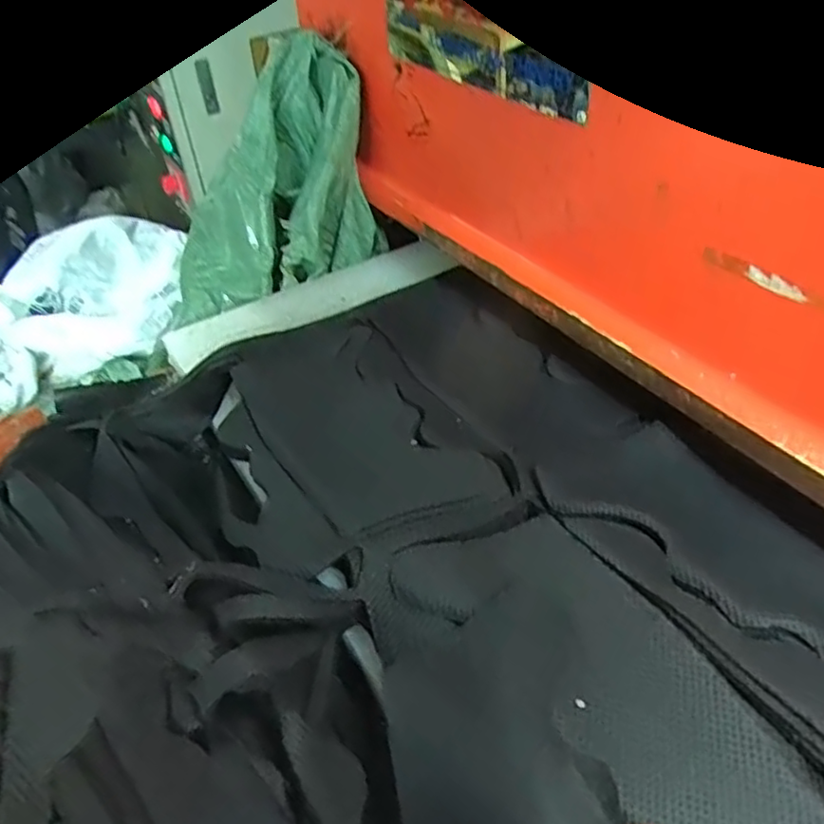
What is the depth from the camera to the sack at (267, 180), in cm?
76.6
